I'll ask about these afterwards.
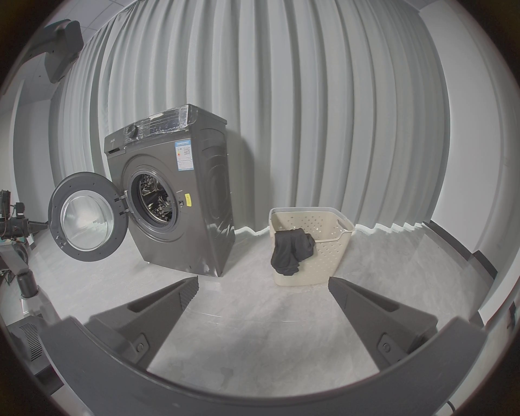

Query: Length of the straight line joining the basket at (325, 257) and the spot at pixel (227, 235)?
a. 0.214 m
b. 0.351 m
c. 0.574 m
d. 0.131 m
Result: c.
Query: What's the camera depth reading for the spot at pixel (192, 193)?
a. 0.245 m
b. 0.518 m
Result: b.
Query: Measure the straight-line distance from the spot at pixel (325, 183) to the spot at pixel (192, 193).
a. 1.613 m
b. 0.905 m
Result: b.
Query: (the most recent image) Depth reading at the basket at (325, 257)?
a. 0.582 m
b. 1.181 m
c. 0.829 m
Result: a.
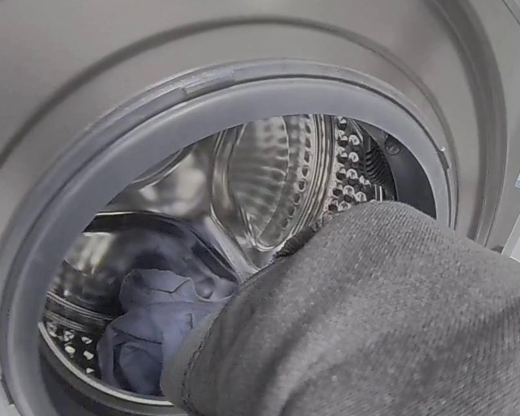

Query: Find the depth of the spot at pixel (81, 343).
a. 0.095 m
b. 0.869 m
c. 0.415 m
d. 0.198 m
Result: c.
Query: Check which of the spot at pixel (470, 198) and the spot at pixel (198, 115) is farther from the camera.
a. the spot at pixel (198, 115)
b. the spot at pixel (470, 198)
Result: b.
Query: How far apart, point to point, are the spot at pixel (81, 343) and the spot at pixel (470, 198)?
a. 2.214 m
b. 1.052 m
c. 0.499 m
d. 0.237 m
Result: c.
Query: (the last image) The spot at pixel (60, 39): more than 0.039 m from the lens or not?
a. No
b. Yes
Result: b.
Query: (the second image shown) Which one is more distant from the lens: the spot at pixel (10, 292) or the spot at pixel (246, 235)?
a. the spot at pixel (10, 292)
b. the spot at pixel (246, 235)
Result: b.
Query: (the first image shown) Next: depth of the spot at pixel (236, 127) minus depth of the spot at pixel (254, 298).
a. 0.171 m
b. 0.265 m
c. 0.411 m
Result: b.
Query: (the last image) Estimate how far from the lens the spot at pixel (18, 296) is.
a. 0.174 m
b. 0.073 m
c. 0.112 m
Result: c.
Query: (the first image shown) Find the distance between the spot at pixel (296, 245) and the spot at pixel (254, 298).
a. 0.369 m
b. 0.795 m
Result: a.
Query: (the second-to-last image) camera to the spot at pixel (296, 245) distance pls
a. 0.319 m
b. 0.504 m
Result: b.
